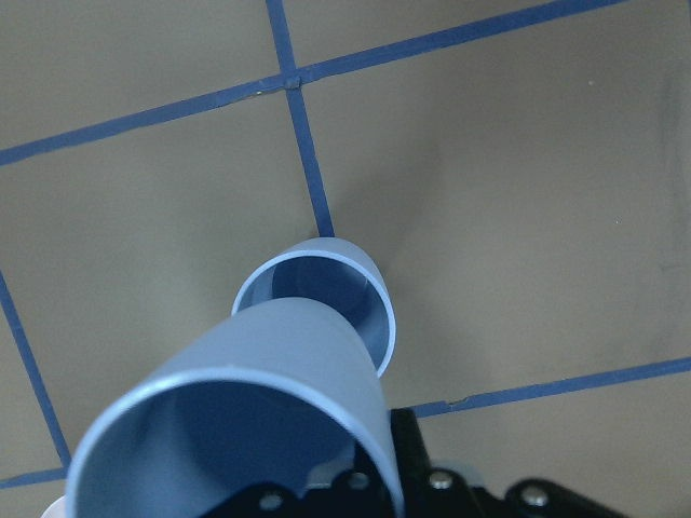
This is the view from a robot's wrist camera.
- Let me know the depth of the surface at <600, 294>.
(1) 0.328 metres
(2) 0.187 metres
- 1
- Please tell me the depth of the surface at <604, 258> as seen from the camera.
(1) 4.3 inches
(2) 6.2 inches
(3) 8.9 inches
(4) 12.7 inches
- 4
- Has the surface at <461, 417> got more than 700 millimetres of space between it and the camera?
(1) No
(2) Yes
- 1
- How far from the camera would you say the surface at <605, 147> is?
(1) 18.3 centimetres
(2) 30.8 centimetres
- 2
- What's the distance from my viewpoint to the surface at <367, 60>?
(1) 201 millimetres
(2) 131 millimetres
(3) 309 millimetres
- 3
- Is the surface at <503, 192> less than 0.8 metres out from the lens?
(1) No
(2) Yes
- 2
